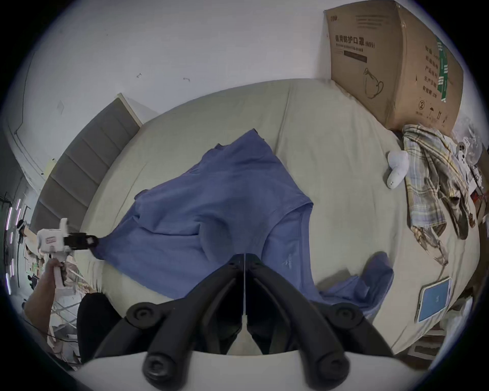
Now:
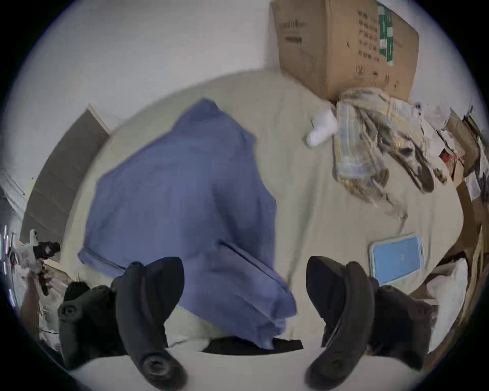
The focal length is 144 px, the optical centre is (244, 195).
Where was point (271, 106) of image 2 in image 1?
[343, 129]
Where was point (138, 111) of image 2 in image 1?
[176, 108]
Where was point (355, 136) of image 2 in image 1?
[421, 179]
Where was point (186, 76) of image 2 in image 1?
[233, 76]
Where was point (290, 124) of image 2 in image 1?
[368, 157]
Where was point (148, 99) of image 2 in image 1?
[187, 96]
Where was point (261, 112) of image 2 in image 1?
[336, 136]
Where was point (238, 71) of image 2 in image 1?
[289, 79]
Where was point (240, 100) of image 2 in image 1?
[306, 115]
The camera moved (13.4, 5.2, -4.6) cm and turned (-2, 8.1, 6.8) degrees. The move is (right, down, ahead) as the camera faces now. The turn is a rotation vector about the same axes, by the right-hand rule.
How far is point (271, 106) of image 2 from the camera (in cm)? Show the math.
Same point in image 1: (343, 129)
Lens distortion: too large to triangulate
Estimated depth ≈ 41.6 cm
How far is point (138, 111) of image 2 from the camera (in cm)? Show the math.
Same point in image 1: (176, 108)
Lens distortion: too large to triangulate
Estimated depth ≈ 82.3 cm
